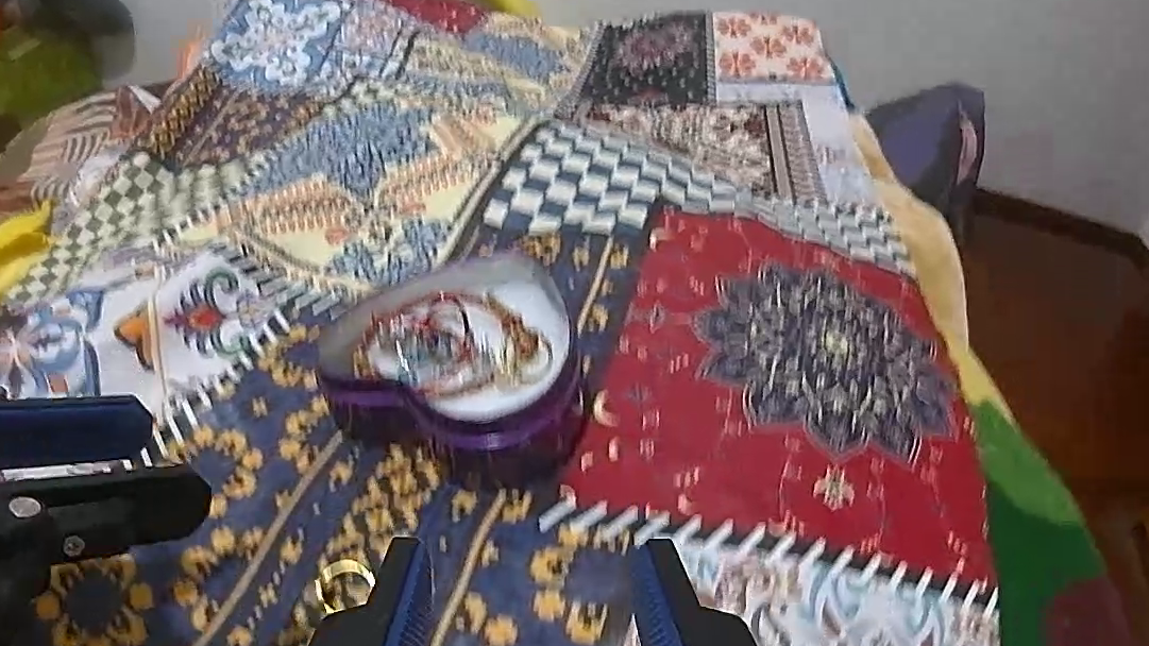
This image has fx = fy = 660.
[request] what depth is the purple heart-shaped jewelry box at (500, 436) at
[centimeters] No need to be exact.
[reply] Approximately 20 centimeters
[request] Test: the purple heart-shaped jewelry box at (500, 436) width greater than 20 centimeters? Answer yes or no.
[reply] No
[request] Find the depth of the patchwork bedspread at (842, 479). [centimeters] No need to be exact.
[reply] Approximately 20 centimeters
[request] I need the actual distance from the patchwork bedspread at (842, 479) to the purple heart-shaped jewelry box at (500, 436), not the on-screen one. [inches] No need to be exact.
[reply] Approximately 5 inches
